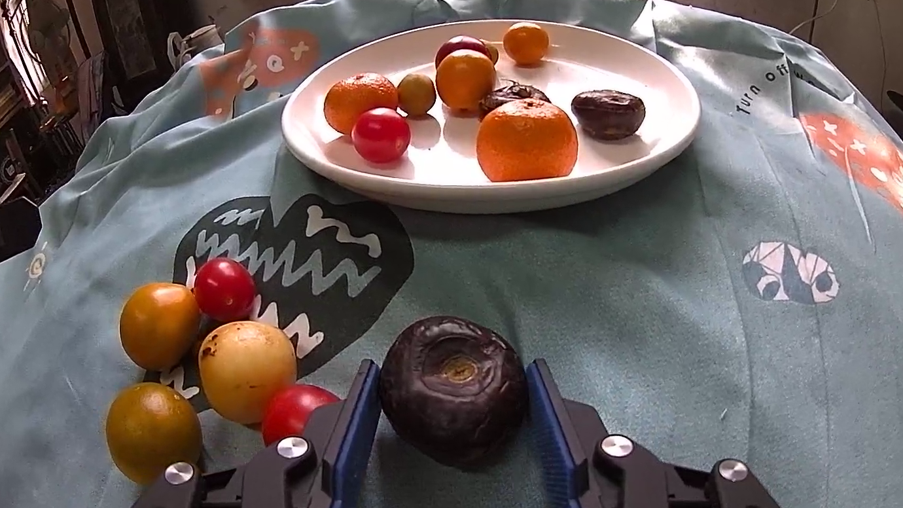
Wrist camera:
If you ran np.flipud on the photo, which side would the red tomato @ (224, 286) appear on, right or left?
left
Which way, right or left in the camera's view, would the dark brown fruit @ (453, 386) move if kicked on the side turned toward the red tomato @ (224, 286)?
right
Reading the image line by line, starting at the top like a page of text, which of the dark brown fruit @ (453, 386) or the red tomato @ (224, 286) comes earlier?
the red tomato
